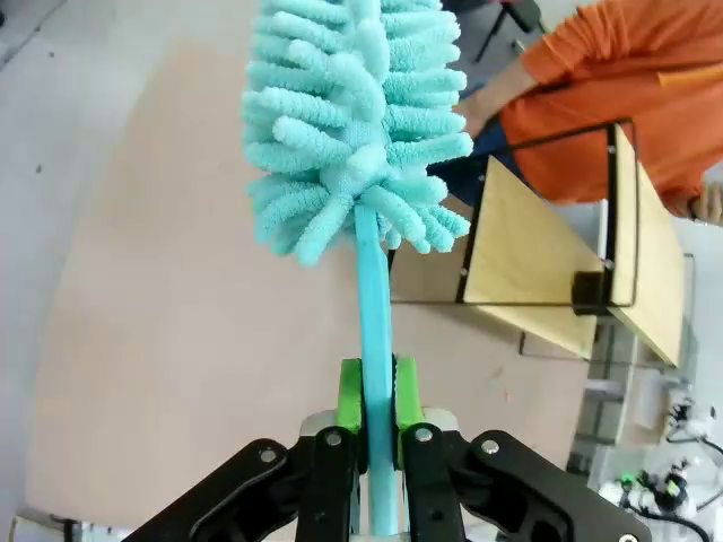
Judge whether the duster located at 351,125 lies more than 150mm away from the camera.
no
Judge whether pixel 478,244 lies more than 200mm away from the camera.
yes
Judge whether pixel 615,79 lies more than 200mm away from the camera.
yes
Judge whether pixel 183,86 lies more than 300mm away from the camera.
yes
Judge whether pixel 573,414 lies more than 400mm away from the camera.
yes
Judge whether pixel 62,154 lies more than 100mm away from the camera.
yes
